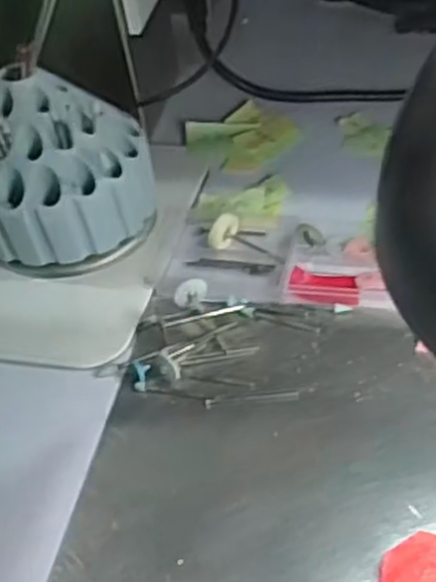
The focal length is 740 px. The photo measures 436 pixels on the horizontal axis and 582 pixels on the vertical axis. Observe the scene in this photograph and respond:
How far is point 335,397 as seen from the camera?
346mm

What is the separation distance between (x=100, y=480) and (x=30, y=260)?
14.6 centimetres

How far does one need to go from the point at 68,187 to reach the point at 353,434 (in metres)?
0.192

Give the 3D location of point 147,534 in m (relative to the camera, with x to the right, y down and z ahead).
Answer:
(-0.031, 0.102, 0.305)

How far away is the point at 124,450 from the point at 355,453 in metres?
0.106

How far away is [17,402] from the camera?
37.4 cm

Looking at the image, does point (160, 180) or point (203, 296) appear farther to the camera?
point (160, 180)

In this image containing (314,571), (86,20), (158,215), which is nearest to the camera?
(314,571)

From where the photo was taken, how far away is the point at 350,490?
1.013ft

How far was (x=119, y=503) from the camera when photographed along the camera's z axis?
1.052 ft

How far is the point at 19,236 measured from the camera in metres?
0.418

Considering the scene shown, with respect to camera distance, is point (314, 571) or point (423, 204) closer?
point (423, 204)

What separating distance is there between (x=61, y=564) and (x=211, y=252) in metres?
0.200

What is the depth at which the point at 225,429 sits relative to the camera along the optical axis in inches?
13.51

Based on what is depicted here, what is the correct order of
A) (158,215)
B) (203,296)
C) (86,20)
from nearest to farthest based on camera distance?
(203,296) → (158,215) → (86,20)

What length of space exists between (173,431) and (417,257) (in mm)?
198

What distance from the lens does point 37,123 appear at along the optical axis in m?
0.409

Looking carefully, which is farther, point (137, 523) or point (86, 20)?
point (86, 20)

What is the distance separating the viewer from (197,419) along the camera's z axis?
0.350 m

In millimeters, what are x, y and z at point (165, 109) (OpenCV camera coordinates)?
(-34, -122, 561)

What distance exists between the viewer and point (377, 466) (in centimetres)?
31.5

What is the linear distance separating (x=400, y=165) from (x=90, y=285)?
10.90 inches

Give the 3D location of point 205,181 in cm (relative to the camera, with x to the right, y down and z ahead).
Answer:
(-0.6, -6.7, 49.7)
